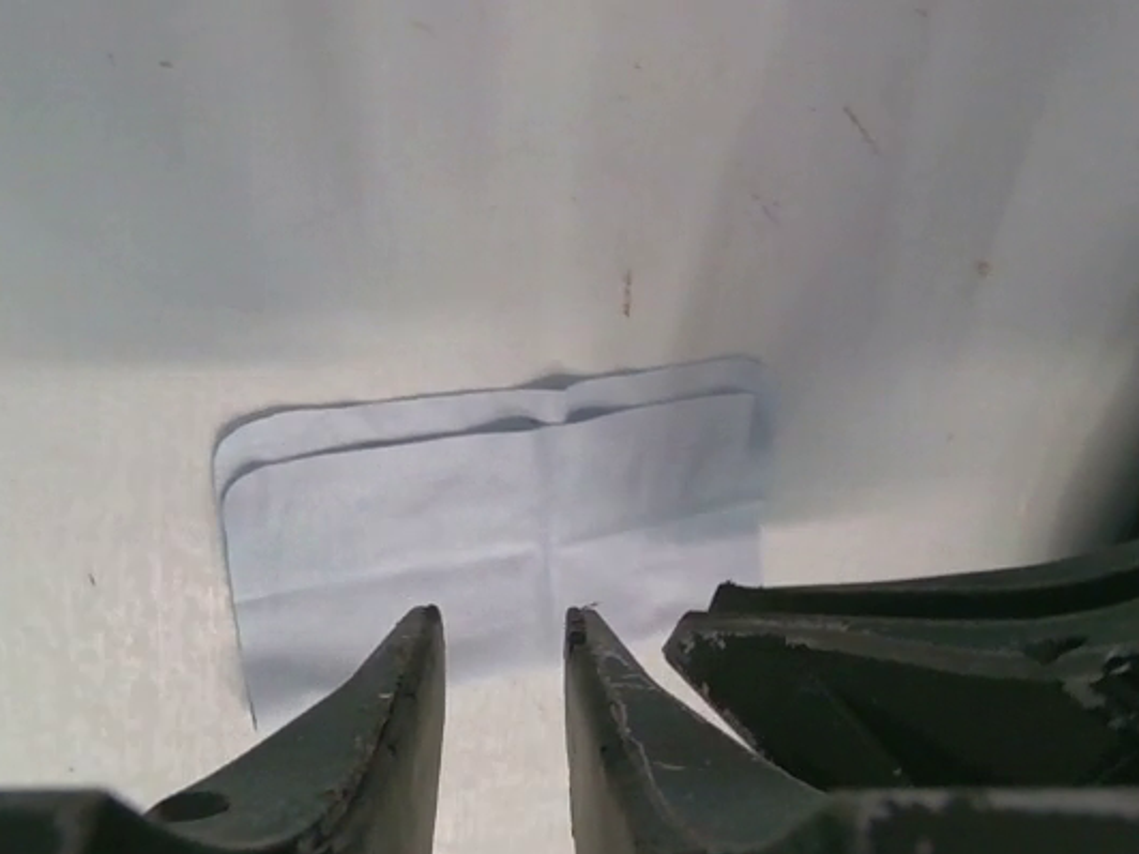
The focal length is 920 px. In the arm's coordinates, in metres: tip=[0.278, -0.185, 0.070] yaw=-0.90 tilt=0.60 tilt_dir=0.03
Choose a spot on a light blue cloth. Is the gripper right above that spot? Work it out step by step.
Light blue cloth: pixel (510, 504)
Spot straight below the gripper: (397, 494)
Error right in the picture ≈ 0.026 m
Error up in the picture ≈ -0.006 m
Picture right, in the arm's axes = (cos(yaw), sin(yaw)) = (cos(-0.90), sin(-0.90)) = (0.622, -0.783)
Picture up, in the arm's axes = (-sin(yaw), cos(yaw)) = (0.783, 0.622)
Move = error right * picture right + error up * picture up = 0.026 * (0.622, -0.783) + (-0.006) * (0.783, 0.622) = (0.011, -0.024) m
New position = tip + move = (0.278, -0.185) + (0.011, -0.024) = (0.289, -0.209) m
Distance to move = sqrt(0.011^2 + (-0.024)^2) = 0.026 m
Lined up (within 0.02 m)? 0.026 >= 0.02, so no
